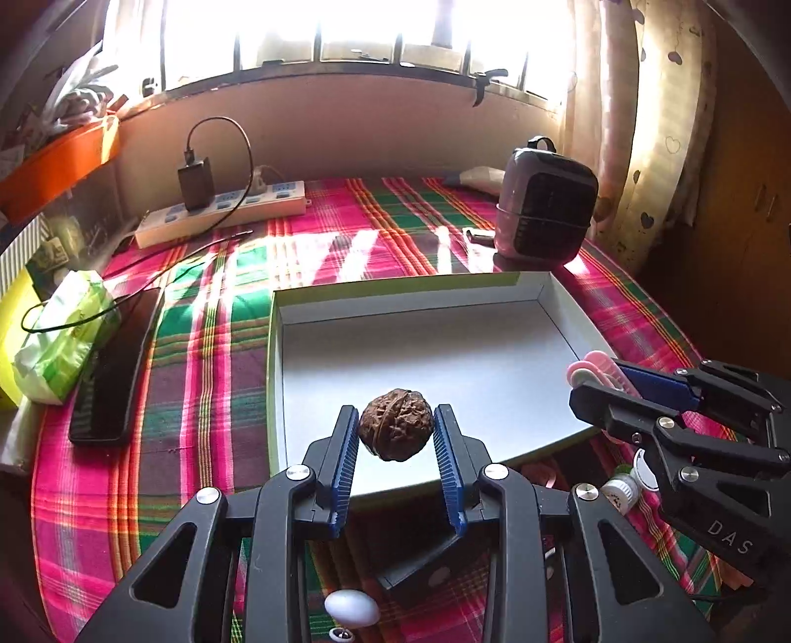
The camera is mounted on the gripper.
Prompt: Which direction, left or right in the image, do you nudge the hooks to move it farther from the brown walnut?
Response: right

Prompt: Which sideways nudge to the hooks is the risky one with the brown walnut nearby, left or right from the camera's view?
Response: left

